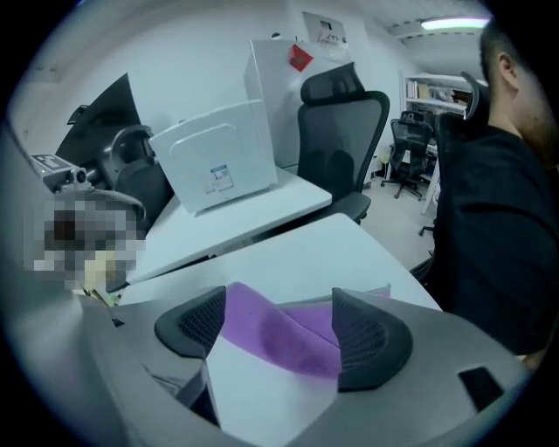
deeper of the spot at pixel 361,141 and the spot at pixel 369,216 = spot at pixel 369,216
